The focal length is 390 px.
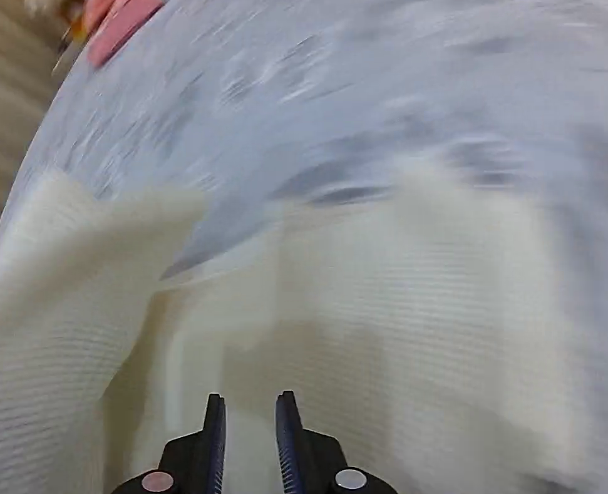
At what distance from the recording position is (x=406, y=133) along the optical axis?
0.781 ft

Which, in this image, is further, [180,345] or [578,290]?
[180,345]

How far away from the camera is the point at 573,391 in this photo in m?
0.131

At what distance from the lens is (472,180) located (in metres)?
0.201

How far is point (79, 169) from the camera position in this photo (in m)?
0.523

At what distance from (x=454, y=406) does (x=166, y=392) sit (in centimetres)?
17.5

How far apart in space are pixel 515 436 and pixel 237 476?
0.141 m

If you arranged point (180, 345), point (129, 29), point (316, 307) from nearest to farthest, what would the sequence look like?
point (316, 307) < point (180, 345) < point (129, 29)

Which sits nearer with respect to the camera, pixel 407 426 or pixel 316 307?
pixel 407 426

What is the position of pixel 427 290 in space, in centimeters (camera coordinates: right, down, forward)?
(6.1, 2.0, 18.6)

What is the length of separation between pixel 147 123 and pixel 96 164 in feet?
0.360

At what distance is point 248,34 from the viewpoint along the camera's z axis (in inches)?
16.67

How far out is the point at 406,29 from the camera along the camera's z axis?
0.943ft

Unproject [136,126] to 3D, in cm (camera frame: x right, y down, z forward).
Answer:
(-21.3, -16.8, 46.8)

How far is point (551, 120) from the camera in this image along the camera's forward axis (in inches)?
7.51

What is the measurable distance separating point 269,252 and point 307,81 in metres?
0.163

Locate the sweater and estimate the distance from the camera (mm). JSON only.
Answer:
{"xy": [401, 291], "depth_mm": 192}

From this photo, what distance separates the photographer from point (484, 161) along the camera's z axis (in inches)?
7.98
